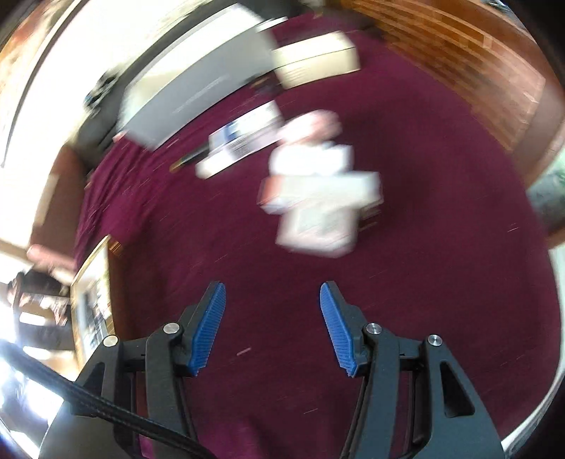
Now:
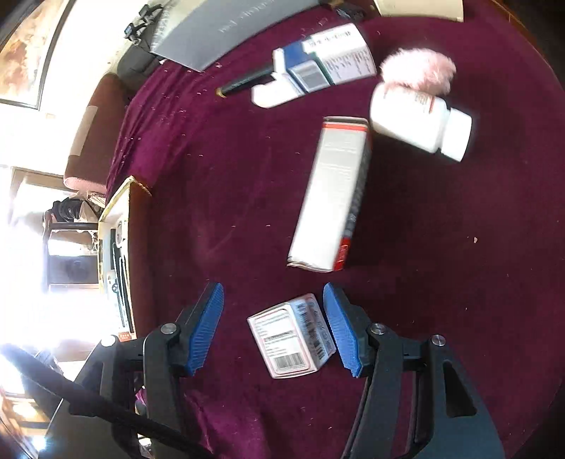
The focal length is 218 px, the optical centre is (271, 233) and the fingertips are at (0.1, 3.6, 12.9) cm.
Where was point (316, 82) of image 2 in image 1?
[246, 150]
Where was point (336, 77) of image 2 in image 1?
[259, 145]
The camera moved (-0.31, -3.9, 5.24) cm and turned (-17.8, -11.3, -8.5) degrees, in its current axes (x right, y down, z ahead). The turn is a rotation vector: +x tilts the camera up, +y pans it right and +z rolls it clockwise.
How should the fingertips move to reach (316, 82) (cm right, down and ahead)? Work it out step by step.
In image 1: (246, 150)
Lens distortion: too large to triangulate
Depth: about 14.4 cm
Right of the camera: about 3.7 cm
Down from the camera: about -12.3 cm
From the fingertips = (right, down, depth) - fingertips = (3.7, -12.3, 14.4) - (0.1, 3.6, 12.9) = (3.6, -15.9, 1.5) cm
Is that point where the fingertips would close? no
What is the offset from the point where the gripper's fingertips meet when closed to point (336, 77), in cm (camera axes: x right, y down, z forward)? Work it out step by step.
In image 1: (259, 145)
Lens distortion: too large to triangulate
Depth: about 13.6 cm
Right of the camera: about 5.2 cm
Down from the camera: about -12.4 cm
From the fingertips = (right, down, depth) - fingertips = (5.2, -12.4, 13.6) - (0.1, 3.6, 12.9) = (5.1, -16.0, 0.7) cm
Is that point where the fingertips would close? no
